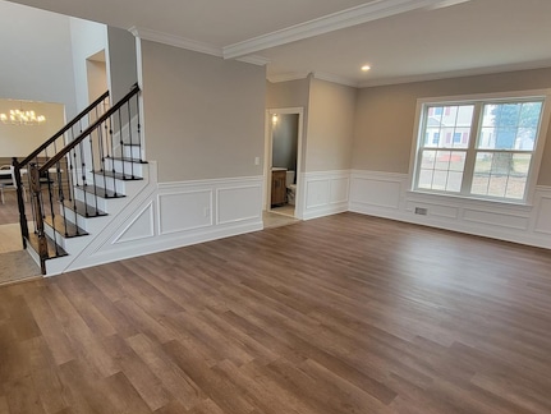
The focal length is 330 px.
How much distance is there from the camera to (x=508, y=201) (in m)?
5.48

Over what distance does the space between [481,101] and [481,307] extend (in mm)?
3834

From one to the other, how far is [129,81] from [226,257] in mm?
2938

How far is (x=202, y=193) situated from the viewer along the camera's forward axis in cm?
467

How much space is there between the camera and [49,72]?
6031 millimetres

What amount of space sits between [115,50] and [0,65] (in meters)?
2.75

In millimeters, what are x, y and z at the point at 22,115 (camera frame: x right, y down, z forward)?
(-5739, -2057, 7201)

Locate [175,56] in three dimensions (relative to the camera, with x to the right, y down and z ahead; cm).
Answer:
(-125, -185, 409)

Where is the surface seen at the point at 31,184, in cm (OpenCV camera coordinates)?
(-255, -23, 331)

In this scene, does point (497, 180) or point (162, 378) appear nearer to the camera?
point (162, 378)

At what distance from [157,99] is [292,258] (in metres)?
2.57

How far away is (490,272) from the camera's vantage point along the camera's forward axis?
160 inches

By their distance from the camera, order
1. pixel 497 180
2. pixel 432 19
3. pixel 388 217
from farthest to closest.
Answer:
pixel 388 217, pixel 497 180, pixel 432 19

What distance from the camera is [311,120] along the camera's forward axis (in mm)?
6087

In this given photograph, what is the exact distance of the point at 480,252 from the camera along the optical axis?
4819 millimetres

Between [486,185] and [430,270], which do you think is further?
[486,185]

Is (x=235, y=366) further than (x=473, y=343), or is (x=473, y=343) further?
(x=473, y=343)

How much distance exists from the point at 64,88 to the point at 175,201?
3.95m

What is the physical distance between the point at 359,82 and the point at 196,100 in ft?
12.3

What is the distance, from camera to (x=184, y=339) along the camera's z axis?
240 cm

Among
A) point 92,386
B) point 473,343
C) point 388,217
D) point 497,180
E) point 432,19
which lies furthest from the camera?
point 388,217

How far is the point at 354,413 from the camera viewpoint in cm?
183

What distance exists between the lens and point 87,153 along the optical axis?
5745mm
